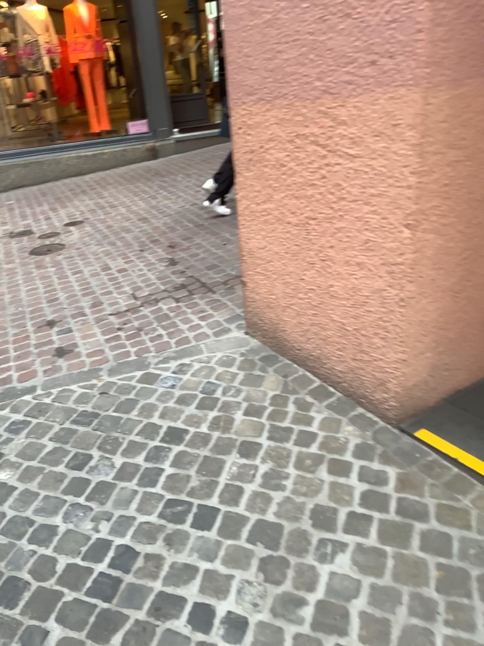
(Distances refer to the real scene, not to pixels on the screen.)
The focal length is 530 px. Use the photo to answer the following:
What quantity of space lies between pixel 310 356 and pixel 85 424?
983 mm

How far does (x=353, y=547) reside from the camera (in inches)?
62.3

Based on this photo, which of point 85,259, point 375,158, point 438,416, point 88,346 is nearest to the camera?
point 375,158

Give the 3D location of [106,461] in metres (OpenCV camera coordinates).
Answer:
(-0.51, 0.55, 2.00)

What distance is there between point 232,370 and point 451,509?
1.09 metres

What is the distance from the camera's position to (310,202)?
6.59ft

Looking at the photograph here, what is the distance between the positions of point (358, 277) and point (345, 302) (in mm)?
133

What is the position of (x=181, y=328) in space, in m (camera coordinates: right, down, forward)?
(-0.31, 0.06, 2.83)

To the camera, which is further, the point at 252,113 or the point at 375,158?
the point at 252,113

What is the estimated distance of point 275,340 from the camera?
2.50 meters

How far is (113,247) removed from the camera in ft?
14.0

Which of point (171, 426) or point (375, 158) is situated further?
point (171, 426)

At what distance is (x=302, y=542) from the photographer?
1614 mm

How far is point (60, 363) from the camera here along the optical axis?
265cm

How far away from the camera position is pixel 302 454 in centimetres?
193

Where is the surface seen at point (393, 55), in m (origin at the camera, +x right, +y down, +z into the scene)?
(0.44, -0.74, 1.53)

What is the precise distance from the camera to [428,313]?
1.86 m

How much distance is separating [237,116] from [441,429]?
4.85 feet

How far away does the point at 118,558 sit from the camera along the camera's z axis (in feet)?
5.35

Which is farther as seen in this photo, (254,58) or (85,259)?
(85,259)

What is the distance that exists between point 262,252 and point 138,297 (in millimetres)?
1179

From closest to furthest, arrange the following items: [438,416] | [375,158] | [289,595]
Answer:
1. [289,595]
2. [375,158]
3. [438,416]

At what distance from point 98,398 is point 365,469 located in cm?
118
